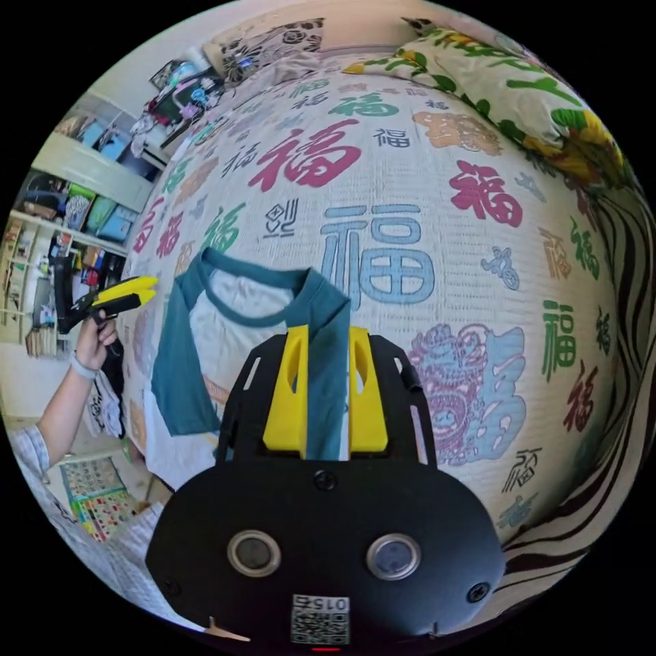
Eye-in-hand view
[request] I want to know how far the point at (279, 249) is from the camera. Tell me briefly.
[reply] 22.7 centimetres from the camera.
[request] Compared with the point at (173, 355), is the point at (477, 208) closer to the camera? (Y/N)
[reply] Y
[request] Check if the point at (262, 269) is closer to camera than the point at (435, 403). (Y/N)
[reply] N
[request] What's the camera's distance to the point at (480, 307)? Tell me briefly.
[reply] 16.5 centimetres.
